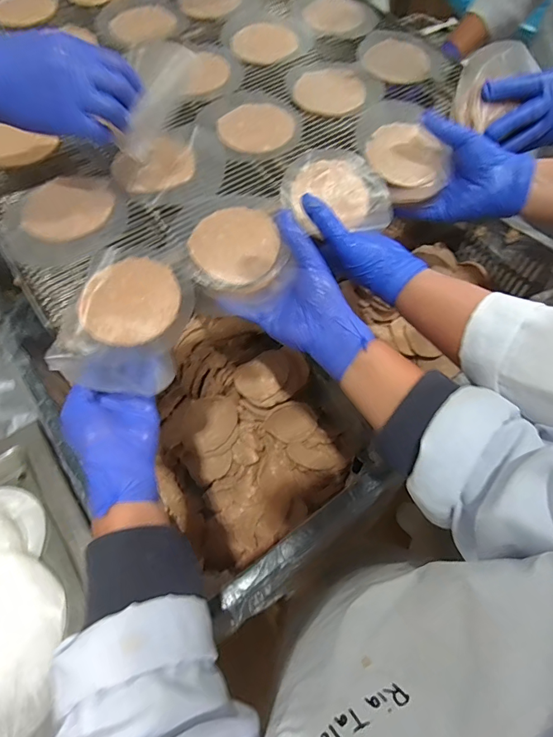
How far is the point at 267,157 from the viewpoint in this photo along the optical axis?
46.3cm

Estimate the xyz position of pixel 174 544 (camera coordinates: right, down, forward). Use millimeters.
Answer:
(-82, 141, 325)

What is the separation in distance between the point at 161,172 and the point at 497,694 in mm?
489

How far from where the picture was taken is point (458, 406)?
1.028 feet

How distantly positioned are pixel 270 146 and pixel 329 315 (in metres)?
0.236

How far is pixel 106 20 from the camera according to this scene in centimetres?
55.2

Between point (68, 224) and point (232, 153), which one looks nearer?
point (68, 224)

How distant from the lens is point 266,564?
1.345 feet

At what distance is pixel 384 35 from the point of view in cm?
55.8

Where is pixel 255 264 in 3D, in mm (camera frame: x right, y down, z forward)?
(-20, -101, 393)

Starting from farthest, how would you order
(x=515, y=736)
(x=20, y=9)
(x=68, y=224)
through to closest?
(x=20, y=9)
(x=68, y=224)
(x=515, y=736)

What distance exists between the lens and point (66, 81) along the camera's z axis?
1.096 ft

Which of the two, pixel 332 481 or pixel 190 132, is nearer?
pixel 190 132

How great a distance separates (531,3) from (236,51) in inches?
23.70

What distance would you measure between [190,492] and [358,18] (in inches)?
29.74

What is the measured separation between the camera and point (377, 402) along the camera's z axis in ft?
1.149

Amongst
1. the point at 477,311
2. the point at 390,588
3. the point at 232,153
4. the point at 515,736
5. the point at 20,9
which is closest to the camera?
the point at 515,736

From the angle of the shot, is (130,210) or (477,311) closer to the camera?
(477,311)

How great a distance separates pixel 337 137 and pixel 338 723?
0.517 metres

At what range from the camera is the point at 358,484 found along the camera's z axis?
446mm

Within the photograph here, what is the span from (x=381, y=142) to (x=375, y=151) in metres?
0.014

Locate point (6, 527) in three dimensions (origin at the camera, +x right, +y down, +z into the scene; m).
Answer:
(-0.307, 0.181, 0.461)

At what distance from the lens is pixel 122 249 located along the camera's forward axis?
38.7 centimetres
